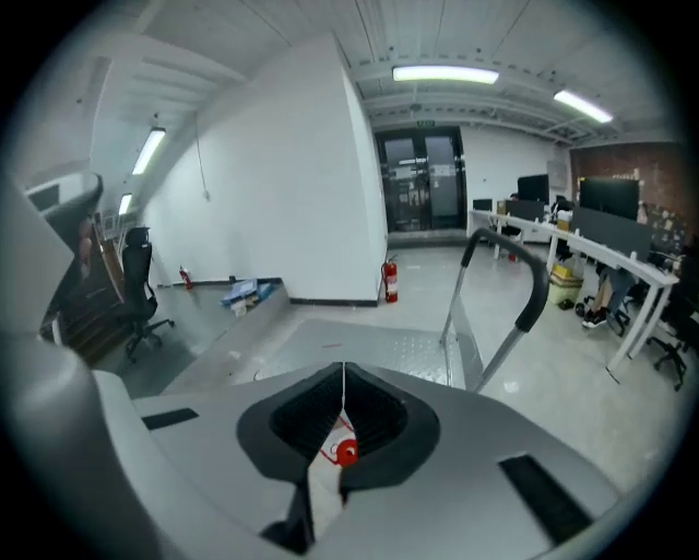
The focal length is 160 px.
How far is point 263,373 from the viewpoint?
835 mm

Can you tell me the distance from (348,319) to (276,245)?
1.036 m

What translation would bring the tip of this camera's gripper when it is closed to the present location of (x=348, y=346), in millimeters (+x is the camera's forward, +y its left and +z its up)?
(864, -13, -339)

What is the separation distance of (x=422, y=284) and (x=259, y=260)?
1903mm

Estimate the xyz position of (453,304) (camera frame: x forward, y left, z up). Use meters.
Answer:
(0.742, -0.530, -0.114)

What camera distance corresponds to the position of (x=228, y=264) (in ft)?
6.274

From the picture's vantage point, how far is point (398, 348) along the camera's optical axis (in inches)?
34.97

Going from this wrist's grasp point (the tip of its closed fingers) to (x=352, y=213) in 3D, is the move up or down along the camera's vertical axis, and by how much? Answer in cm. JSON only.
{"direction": "up", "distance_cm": 60.7}

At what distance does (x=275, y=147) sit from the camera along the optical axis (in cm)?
116.5

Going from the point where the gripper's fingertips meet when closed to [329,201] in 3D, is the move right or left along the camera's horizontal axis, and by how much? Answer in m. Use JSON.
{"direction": "left", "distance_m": 0.147}

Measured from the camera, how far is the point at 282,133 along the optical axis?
110.1cm

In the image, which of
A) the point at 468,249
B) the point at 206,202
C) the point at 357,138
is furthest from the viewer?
the point at 206,202

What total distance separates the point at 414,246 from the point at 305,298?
257.8cm

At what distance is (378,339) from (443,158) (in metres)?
3.705

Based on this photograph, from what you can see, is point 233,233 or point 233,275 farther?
point 233,275

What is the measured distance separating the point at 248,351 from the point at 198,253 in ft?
6.372

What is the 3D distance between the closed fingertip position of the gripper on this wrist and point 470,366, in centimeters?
62.6

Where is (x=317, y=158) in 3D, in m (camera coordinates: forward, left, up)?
(1.150, 0.249, 1.007)

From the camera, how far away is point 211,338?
3.359 ft

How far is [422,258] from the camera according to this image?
262.3 centimetres

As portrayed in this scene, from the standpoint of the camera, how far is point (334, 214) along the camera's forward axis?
52.22 inches

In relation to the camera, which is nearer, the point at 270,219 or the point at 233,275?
the point at 270,219

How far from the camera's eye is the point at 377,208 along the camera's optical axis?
1828 mm

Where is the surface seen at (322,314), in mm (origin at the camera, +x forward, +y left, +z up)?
(1629, 252, -327)

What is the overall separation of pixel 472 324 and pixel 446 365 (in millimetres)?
673

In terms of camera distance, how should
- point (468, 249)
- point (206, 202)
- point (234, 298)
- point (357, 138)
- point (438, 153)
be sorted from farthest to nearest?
point (438, 153) → point (206, 202) → point (234, 298) → point (357, 138) → point (468, 249)
